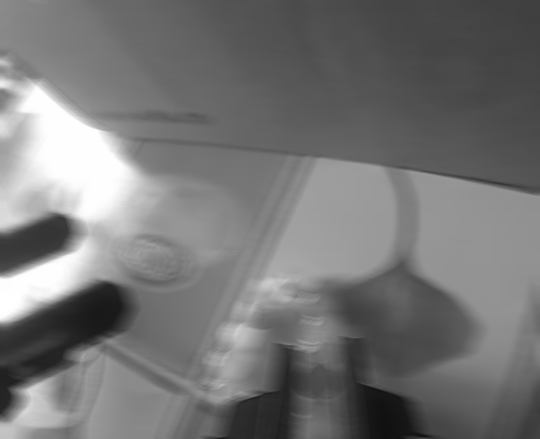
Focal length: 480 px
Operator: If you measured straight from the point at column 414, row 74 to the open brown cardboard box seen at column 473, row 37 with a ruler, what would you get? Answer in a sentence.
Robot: A straight line from the point at column 414, row 74 to the open brown cardboard box seen at column 473, row 37 would be 2.1 cm long.
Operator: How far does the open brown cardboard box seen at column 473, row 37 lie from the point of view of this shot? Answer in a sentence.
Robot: The range from the camera to the open brown cardboard box seen at column 473, row 37 is 8.7 cm.
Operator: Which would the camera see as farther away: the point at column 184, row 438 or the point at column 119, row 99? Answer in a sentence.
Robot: Of the point at column 184, row 438 and the point at column 119, row 99, the more remote from the camera is the point at column 119, row 99.
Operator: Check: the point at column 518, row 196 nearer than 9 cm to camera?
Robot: no
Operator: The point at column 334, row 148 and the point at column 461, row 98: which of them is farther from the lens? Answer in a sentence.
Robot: When the point at column 334, row 148 and the point at column 461, row 98 are compared by camera distance, the farther is the point at column 334, row 148.
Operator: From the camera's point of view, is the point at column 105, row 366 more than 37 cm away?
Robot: no
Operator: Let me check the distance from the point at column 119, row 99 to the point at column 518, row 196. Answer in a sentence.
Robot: A string stretched from the point at column 119, row 99 to the point at column 518, row 196 would measure 15.2 cm.
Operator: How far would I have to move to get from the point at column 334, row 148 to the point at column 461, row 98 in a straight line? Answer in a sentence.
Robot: The 3D distance between the point at column 334, row 148 and the point at column 461, row 98 comes to 5.7 cm.
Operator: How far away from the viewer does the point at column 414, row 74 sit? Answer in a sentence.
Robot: Looking through the camera, the point at column 414, row 74 is about 10.7 cm away.
